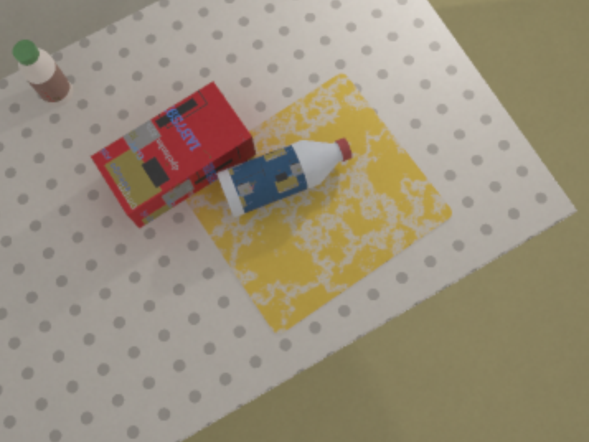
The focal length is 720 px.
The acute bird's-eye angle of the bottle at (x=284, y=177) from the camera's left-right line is 22 degrees.
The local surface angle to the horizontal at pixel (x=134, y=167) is 0 degrees.
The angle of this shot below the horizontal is 75 degrees.
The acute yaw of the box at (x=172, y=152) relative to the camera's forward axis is 61 degrees.
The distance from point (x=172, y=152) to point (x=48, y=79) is 19.9 cm.
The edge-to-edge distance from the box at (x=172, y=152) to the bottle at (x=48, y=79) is 12.4 cm.
